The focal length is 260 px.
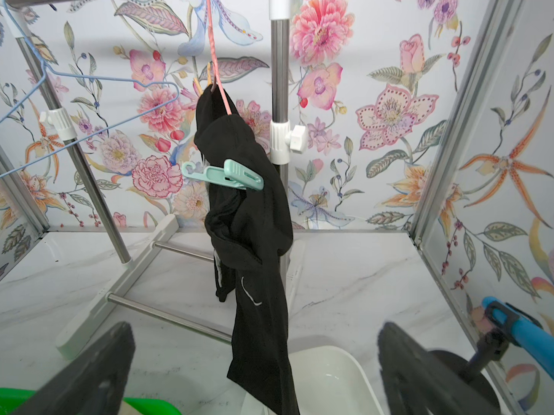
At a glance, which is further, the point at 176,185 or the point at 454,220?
the point at 176,185

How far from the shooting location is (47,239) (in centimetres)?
73.6

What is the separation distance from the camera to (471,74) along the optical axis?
0.54 meters

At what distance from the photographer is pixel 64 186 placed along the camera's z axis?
0.72 m

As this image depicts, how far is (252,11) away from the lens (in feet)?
1.64

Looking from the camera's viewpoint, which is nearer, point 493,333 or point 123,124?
point 493,333

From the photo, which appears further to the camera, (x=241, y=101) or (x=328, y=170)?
(x=328, y=170)

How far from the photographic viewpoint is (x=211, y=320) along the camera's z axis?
55.6cm

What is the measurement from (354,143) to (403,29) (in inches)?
9.33

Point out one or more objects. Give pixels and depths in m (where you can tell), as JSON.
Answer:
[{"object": "black shorts", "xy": [253, 218], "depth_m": 0.216}, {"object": "pink hanger", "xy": [213, 53]}]

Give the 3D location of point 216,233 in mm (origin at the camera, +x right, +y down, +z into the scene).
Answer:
(-57, 22, 233)

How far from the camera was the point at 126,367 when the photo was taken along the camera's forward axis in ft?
0.30

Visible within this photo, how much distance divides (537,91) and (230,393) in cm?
70.4

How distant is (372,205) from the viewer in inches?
30.29

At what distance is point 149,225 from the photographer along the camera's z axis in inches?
31.75

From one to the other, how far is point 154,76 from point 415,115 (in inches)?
24.37

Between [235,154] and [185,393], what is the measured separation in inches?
16.97

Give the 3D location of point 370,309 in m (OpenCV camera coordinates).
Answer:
(0.198, 0.204, 0.588)
